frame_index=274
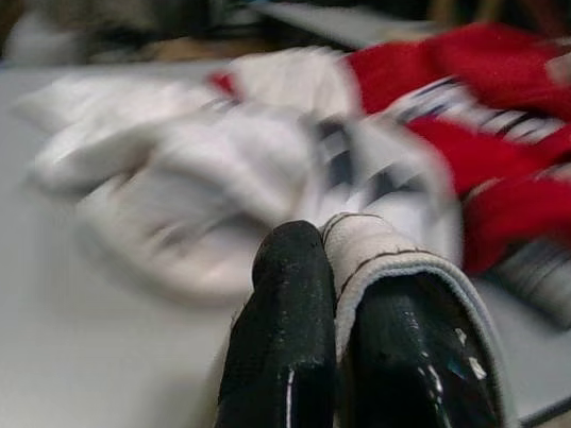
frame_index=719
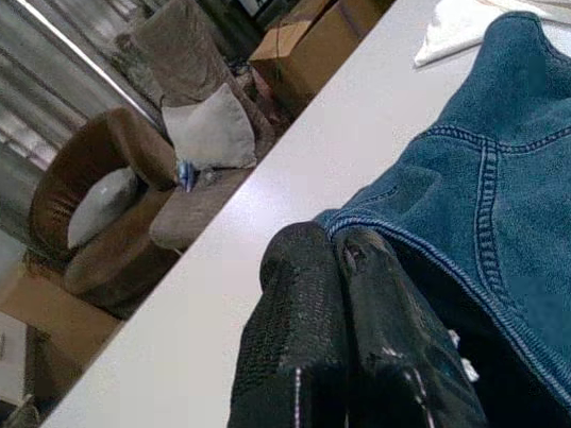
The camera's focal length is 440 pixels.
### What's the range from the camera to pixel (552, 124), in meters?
0.251 m

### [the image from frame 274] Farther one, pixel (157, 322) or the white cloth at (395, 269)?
pixel (157, 322)

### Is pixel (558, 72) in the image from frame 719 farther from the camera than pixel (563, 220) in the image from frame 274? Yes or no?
yes

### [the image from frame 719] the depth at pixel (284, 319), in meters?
0.063 m

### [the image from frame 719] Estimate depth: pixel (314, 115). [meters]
0.600 m

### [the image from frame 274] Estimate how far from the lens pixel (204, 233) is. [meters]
0.261 m

